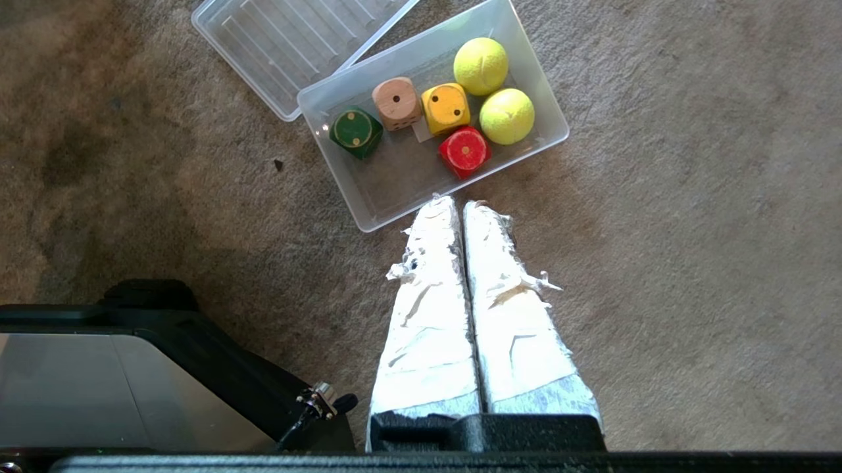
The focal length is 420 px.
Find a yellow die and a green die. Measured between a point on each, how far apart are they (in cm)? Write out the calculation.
Yellow die: at (443, 99), depth ≈ 50.2 cm
Green die: at (355, 130), depth ≈ 50.6 cm
Difference across the image ≈ 11.1 cm
Depth difference = 50.6 − 50.2 = 0.4 cm
Distance = √(difference across the image² + depth difference²) = √(11.1² + 0.4²) = 11.1 cm
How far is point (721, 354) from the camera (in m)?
0.58
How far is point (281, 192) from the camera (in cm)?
56.5
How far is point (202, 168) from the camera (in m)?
0.56
